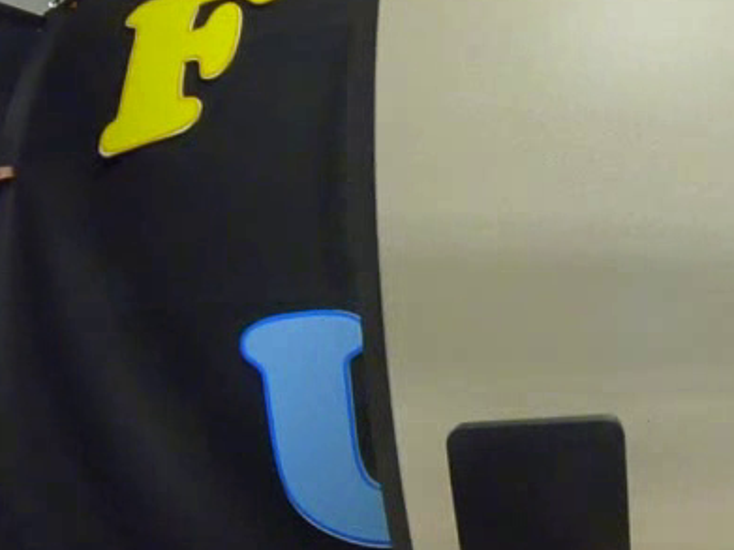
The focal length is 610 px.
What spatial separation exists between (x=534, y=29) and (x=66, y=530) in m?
1.00

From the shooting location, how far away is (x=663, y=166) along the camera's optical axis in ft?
0.42

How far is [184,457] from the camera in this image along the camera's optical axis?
74.5cm

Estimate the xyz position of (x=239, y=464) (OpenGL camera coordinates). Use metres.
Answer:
(-0.166, -0.250, -0.712)

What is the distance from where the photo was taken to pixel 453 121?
0.15 metres

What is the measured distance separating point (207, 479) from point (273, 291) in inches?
10.97

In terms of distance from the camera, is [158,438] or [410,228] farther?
[158,438]

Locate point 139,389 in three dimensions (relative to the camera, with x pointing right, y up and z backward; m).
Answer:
(-0.316, -0.155, -0.789)

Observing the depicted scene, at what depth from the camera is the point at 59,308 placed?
2.829ft

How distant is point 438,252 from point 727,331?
70 mm

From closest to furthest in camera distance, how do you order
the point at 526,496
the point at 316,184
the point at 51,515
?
the point at 526,496 → the point at 316,184 → the point at 51,515

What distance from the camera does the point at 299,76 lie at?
0.73 m

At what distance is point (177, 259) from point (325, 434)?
0.33m

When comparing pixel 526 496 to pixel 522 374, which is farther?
pixel 522 374

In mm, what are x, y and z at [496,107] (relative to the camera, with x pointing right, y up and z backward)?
(28, 47, -143)

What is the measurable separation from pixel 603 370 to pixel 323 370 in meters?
0.56

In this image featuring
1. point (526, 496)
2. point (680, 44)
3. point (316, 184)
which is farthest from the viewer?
point (316, 184)

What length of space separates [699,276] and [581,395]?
0.04 metres

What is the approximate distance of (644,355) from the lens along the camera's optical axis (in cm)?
12.5

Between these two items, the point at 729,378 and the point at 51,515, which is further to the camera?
the point at 51,515

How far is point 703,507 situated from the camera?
11.7cm

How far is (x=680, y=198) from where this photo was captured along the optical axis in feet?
0.41

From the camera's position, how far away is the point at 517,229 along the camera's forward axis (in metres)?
0.14
